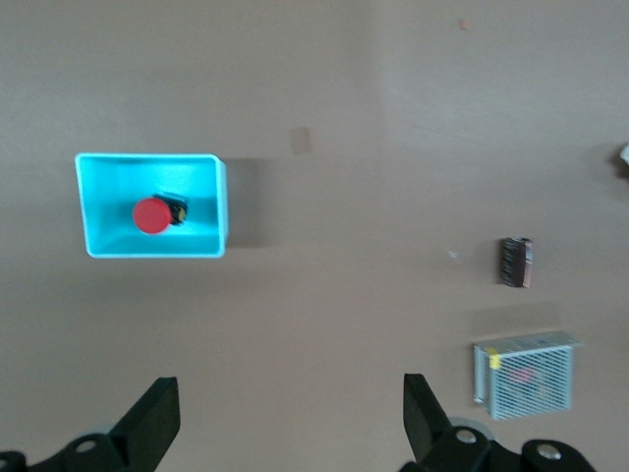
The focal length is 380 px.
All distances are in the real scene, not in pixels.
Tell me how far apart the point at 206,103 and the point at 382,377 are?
423mm

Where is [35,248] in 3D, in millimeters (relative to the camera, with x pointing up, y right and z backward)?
(-10, -346, -463)

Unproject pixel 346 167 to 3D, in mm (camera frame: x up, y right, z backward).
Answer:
(88, 35, -465)

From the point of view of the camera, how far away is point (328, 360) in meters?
0.520

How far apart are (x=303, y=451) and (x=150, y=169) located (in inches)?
17.36

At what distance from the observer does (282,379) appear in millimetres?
522

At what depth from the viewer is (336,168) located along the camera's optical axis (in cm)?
46.5

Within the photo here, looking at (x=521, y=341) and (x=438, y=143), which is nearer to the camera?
(x=438, y=143)

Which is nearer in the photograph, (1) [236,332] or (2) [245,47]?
(2) [245,47]

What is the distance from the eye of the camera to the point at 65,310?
482mm

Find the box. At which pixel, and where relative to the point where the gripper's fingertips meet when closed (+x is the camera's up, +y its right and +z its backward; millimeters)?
(224, 201), offset (106, -94, -263)

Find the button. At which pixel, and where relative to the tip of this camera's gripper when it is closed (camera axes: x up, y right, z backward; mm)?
(150, 215), offset (87, -159, -221)

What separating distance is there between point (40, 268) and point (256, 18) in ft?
1.305

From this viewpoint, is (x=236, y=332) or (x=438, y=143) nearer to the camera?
(x=438, y=143)

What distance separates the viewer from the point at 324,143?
457mm

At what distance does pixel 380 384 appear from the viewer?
53.4 centimetres

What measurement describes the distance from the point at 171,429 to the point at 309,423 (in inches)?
17.41

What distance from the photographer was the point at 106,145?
44.2 centimetres

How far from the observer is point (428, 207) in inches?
18.99
